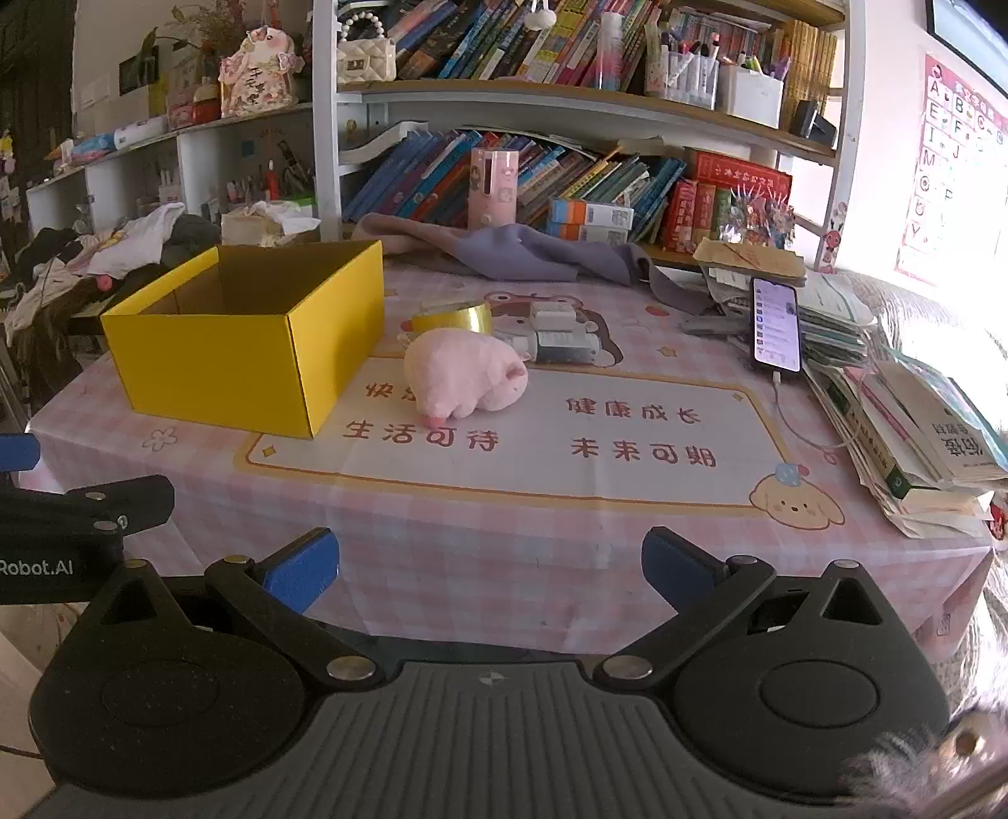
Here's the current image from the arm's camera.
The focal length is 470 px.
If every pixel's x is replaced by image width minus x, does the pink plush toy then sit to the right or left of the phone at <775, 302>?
Right.
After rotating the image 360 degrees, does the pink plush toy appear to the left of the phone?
Yes.
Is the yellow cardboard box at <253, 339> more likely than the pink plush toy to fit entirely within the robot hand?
No.
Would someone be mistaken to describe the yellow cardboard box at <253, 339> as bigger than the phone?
No.
